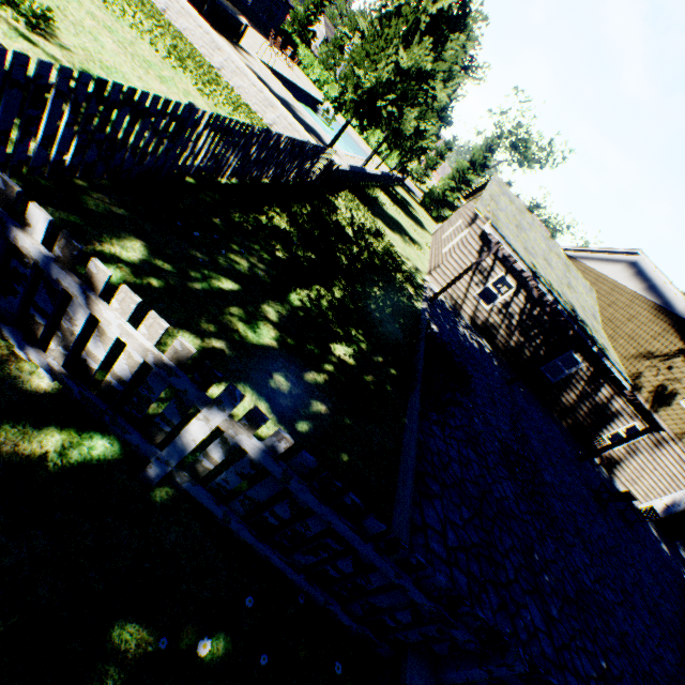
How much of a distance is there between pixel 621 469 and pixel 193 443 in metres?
22.7

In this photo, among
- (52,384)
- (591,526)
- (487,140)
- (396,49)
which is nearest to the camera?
(52,384)

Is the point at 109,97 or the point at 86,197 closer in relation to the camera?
the point at 109,97

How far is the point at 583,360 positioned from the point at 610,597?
1081 cm

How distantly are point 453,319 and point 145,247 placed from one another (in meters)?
12.5

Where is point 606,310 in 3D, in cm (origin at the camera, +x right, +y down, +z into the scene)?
(1616, -193, 2098)

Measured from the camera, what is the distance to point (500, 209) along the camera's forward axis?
19.0 metres

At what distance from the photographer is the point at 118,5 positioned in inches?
360

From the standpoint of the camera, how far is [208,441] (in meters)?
3.33

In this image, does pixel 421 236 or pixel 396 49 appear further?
pixel 421 236

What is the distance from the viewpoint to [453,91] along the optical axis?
1936 cm

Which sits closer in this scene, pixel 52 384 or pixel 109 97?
pixel 52 384

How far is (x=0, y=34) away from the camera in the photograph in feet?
16.2

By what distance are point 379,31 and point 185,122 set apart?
10.9 metres

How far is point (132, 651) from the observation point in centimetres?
212

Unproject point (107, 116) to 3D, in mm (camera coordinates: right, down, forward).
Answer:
(-2634, -2538, 3840)

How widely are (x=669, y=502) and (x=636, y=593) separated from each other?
12.5 m

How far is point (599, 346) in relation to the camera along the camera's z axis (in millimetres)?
15562

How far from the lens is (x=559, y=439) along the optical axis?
1470 cm

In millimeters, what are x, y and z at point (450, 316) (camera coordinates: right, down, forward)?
(4547, -1108, 14477)

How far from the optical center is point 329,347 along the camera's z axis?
5.91m

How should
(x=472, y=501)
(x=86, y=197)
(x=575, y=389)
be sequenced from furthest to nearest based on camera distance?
1. (x=575, y=389)
2. (x=472, y=501)
3. (x=86, y=197)

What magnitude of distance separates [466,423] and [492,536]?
2.79 metres
